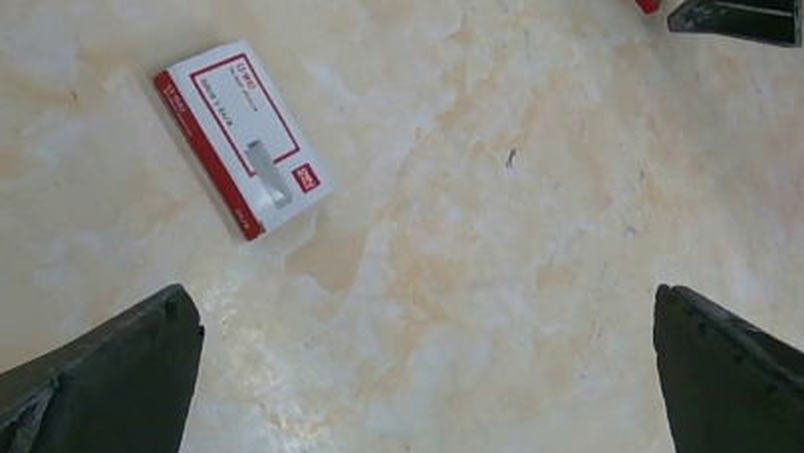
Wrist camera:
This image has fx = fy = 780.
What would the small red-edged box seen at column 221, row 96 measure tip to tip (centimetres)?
6.8 cm.
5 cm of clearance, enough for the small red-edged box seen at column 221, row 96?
Yep.
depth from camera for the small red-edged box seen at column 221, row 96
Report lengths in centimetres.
28.2 cm.
